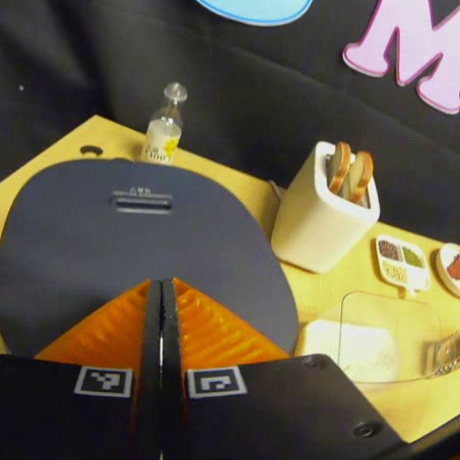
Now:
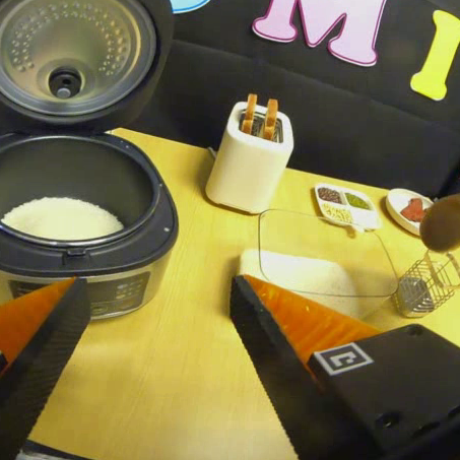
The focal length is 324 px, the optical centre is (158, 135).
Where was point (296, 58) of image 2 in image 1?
[381, 94]
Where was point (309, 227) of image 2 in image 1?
[367, 288]
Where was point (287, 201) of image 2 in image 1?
[350, 259]
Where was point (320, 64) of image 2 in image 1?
[404, 104]
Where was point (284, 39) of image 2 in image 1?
[375, 72]
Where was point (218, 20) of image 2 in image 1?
[306, 40]
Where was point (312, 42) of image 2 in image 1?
[402, 80]
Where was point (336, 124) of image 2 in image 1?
[402, 167]
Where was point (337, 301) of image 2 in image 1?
[380, 372]
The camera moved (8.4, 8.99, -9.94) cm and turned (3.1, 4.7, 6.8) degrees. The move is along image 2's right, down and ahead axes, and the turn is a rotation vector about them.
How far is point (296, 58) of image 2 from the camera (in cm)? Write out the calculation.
In image 1: (381, 94)
Lens distortion: too large to triangulate
Estimated depth ≈ 69.1 cm
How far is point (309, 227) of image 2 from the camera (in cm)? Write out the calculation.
In image 1: (367, 288)
Lens distortion: too large to triangulate
Estimated depth ≈ 52.6 cm
